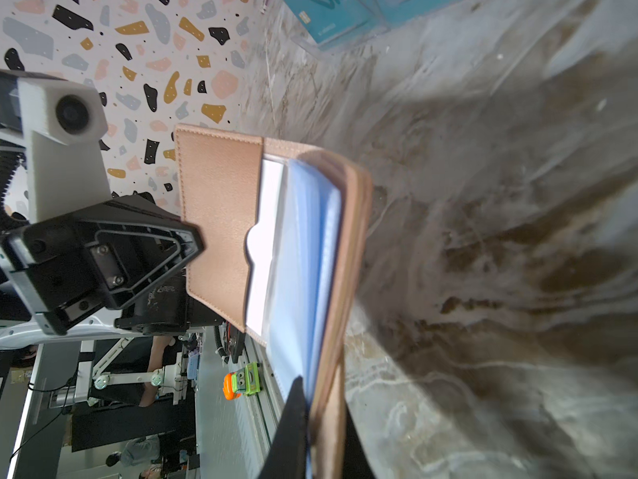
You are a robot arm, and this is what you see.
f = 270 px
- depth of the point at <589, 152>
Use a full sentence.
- The z-distance from the camera to the point at <589, 152> is 7.7 cm.
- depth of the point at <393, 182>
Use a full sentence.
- The z-distance from the camera to the point at <393, 182> is 14.6 cm.
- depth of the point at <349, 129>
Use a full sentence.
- The z-distance from the camera to the point at <349, 129> is 18.8 cm.
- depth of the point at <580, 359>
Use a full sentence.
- The z-distance from the camera to the point at <580, 359> is 7.5 cm.
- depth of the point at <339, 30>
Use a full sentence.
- The z-distance from the camera to the point at <339, 30> is 19.2 cm.
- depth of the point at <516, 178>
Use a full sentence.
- The z-distance from the camera to the point at <516, 178> is 9.3 cm.
